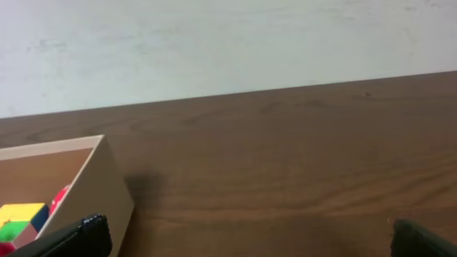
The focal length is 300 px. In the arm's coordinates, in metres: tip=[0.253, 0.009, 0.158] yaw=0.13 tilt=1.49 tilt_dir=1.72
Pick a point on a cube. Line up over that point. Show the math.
Cube: at (14, 216)
Where the gripper would land: below the image
Gap right in the image ≈ -0.251 m
Gap up in the image ≈ 0.147 m
Image right, in the arm's axes = (cos(yaw), sin(yaw)) = (cos(0.13), sin(0.13)) = (0.992, 0.130)
Image up, in the arm's axes = (-sin(yaw), cos(yaw)) = (-0.130, 0.992)
Move = gap right × image right + gap up × image up = -0.251 × (0.992, 0.130) + 0.147 × (-0.130, 0.992) = (-0.268, 0.113) m
Target = tip + move = (0.253, 0.009) + (-0.268, 0.113) = (-0.015, 0.122) m
Distance to move = √((-0.268)² + 0.113²) = 0.291 m
Already lined up (within 0.02 m)? 0.291 ≥ 0.02, so no
